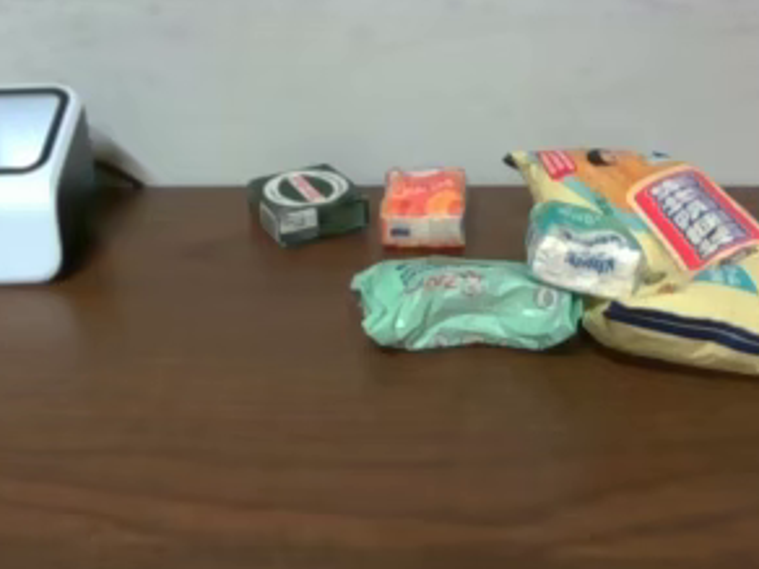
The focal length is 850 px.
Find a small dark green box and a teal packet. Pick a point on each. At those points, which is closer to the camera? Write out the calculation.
Small dark green box: pixel (308, 203), depth ~ 52.0 cm
Teal packet: pixel (440, 302), depth ~ 41.3 cm
Compare the depths: 41.3 < 52.0
Closer to the camera: teal packet
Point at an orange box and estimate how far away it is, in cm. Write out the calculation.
Position in the image: (424, 203)
Edges: (380, 209), (463, 209)
Apparent size = 463 - 380 = 83 px
Actual size ~ 5.0 cm
Depth = focal length * actual size / apparent size = 850 * 5.0 / 83 = 51.2 cm
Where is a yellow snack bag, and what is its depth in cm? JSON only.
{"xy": [718, 307], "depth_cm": 37.4}
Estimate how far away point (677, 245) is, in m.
0.423
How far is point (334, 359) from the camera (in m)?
0.425
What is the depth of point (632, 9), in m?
0.527
